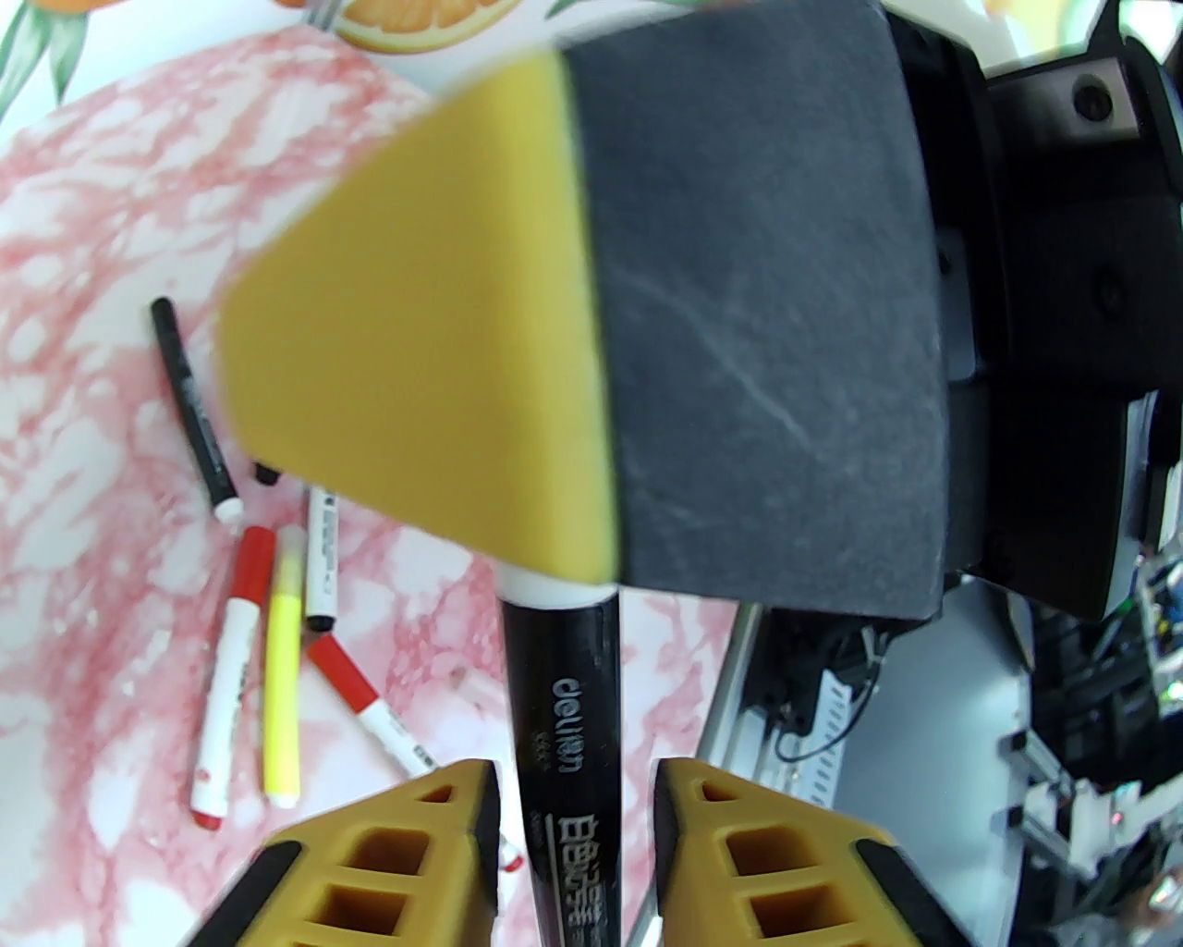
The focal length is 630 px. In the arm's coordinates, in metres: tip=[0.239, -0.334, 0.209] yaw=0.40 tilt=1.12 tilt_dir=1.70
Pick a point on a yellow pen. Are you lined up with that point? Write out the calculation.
Yellow pen: at (281, 672)
Spot straight below the gripper: (541, 764)
Error right in the picture ≈ -0.029 m
Error up in the picture ≈ 0.052 m
Picture right, in the arm's axes = (cos(yaw), sin(yaw)) = (cos(0.40), sin(0.40)) = (0.921, 0.389)
Picture up, in the arm's axes = (-sin(yaw), cos(yaw)) = (-0.389, 0.921)
Move = error right × picture right + error up × picture up = -0.029 × (0.921, 0.389) + 0.052 × (-0.389, 0.921) = (-0.047, 0.037) m
Target = tip + move = (0.239, -0.334) + (-0.047, 0.037) = (0.192, -0.297) m
Distance to move = √((-0.047)² + 0.037²) = 0.060 m
Lined up (within 0.02 m)? 0.060 ≥ 0.02, so no
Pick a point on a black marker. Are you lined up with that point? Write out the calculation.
Black marker: at (224, 498)
Spot straight below the gripper: (541, 764)
Error right in the picture ≈ -0.073 m
Error up in the picture ≈ 0.128 m
Picture right, in the arm's axes = (cos(yaw), sin(yaw)) = (cos(0.40), sin(0.40)) = (0.921, 0.389)
Picture up, in the arm's axes = (-sin(yaw), cos(yaw)) = (-0.389, 0.921)
Move = error right × picture right + error up × picture up = -0.073 × (0.921, 0.389) + 0.128 × (-0.389, 0.921) = (-0.117, 0.089) m
Target = tip + move = (0.239, -0.334) + (-0.117, 0.089) = (0.122, -0.245) m
Distance to move = √((-0.117)² + 0.089²) = 0.147 m
Lined up (within 0.02 m)? 0.147 ≥ 0.02, so no
